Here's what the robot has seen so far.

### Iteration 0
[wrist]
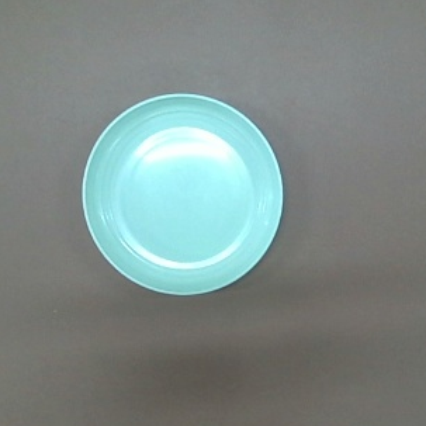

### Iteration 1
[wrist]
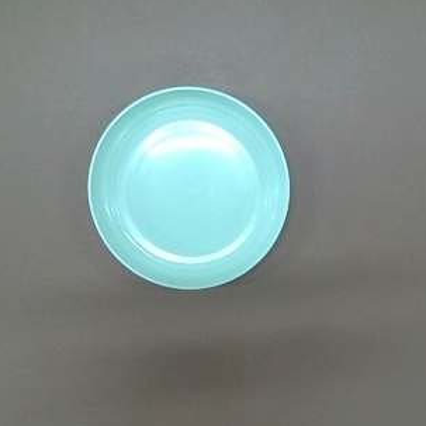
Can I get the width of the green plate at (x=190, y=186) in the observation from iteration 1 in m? 0.198 metres
